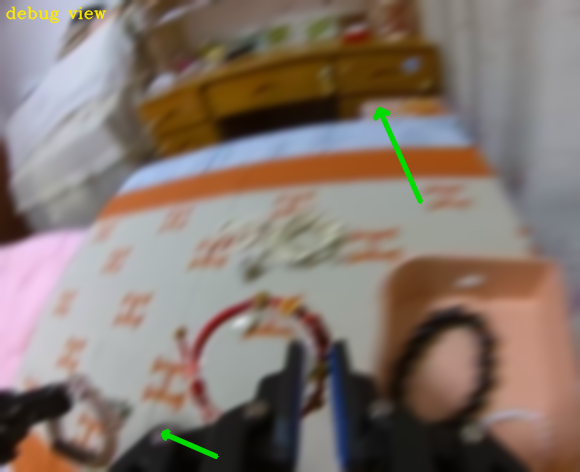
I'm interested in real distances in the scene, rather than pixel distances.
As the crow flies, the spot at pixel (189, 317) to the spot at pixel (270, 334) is 8.7 cm.
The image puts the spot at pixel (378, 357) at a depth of 14.9 cm.
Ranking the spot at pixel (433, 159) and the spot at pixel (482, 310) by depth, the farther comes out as the spot at pixel (433, 159).
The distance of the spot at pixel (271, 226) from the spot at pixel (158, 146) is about 116.1 cm.
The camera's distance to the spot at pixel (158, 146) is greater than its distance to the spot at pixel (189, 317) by 98.1 cm.
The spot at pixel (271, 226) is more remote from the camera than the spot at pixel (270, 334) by 10.0 cm.
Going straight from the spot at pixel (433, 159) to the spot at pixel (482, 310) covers 23.0 cm.
